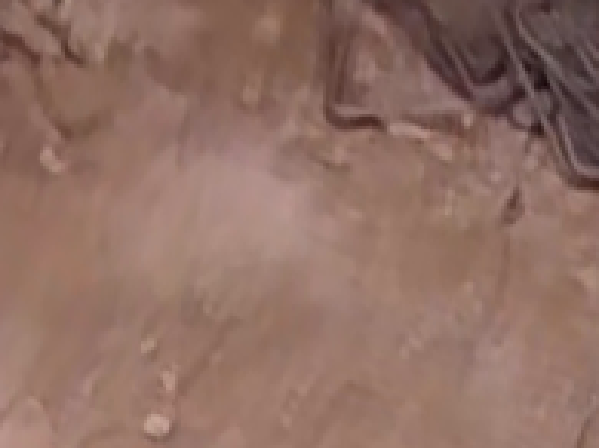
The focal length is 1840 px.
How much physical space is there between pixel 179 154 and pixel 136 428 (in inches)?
8.22

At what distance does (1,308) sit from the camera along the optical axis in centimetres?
82.5

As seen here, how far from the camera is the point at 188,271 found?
853mm

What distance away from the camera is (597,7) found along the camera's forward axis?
105.5 centimetres

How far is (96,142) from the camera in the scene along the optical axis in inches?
36.60

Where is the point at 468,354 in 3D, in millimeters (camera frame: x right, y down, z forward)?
(75, 58, 816)

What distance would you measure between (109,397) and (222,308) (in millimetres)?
93

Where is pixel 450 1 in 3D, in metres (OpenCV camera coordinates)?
(0.084, -0.124, 1.034)

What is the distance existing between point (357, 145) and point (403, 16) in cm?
16.3

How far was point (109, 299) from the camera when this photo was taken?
0.843 meters

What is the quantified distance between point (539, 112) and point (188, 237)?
0.215 meters

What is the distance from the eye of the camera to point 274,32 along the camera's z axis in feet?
3.396

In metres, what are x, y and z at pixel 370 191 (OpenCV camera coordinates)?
(0.034, -0.015, 0.878)

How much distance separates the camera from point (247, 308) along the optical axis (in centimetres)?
84.4

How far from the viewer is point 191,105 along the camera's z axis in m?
0.974

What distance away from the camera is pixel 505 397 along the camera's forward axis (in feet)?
2.603
